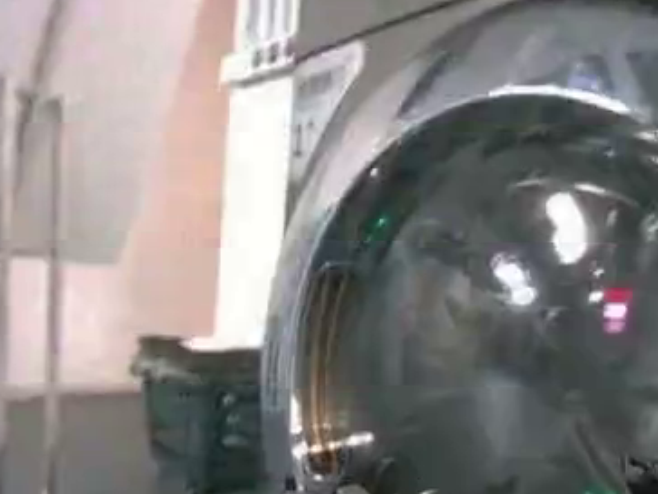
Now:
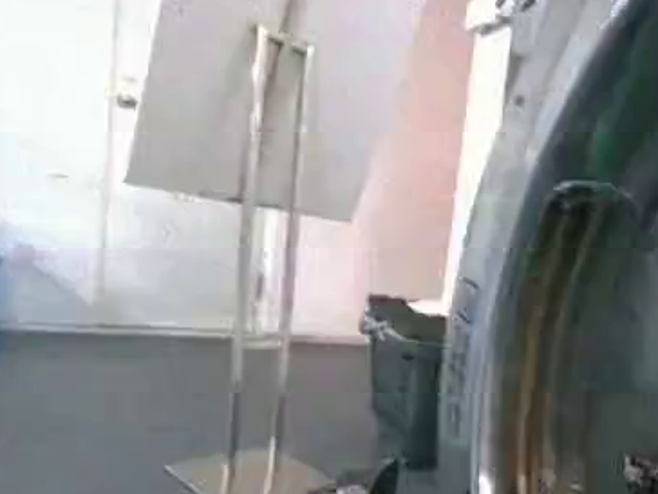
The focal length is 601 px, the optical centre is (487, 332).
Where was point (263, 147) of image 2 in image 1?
[16, 197]
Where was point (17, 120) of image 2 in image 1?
out of view
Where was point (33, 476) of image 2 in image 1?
out of view
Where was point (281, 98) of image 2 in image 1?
[33, 149]
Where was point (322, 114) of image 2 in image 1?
[82, 165]
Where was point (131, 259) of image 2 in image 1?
out of view
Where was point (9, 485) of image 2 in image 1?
out of view
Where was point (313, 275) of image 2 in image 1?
[61, 321]
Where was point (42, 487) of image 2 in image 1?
out of view
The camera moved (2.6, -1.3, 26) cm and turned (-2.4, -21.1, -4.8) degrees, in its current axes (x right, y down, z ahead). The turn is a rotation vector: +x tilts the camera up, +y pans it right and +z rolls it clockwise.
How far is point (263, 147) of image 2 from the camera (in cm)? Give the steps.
Match in image 1: (16, 197)
Lens distortion: too large to triangulate
Depth by eye ≈ 135.4 cm
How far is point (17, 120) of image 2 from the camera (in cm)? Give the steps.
Match in image 1: out of view, so can't triangulate
Depth by eye ≈ 224.8 cm
